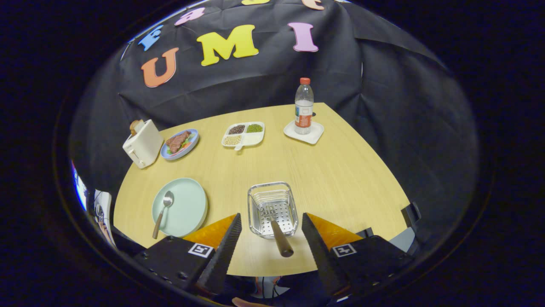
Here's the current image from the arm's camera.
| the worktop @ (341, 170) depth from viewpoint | 36 cm |
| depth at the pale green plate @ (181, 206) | 28 cm |
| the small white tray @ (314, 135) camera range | 47 cm |
